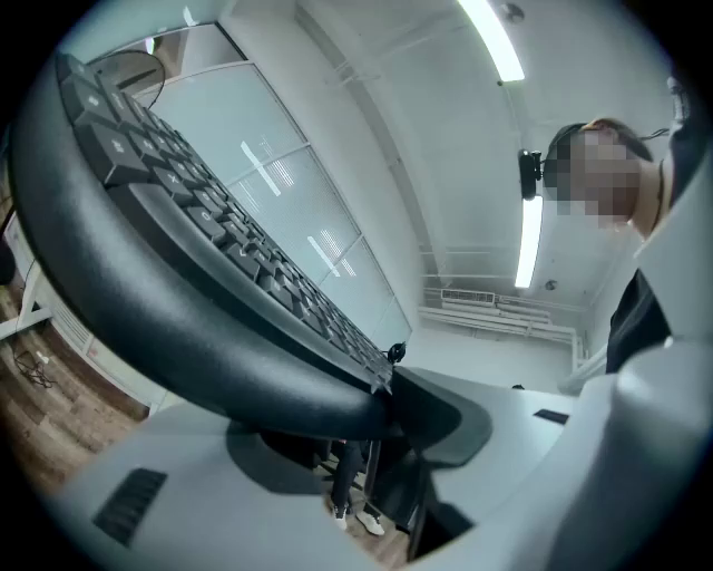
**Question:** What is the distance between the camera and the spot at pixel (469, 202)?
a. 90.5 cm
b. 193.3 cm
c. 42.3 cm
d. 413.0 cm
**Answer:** b. 193.3 cm

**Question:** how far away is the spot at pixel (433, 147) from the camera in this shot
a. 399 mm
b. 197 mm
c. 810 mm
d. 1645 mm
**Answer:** d. 1645 mm

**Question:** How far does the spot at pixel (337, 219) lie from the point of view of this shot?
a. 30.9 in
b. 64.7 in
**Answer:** b. 64.7 in

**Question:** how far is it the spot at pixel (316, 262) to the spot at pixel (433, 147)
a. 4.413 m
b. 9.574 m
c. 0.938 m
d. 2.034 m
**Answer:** d. 2.034 m

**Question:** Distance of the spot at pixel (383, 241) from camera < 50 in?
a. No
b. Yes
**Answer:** a. No

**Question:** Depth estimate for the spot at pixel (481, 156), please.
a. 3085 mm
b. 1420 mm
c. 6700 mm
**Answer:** b. 1420 mm

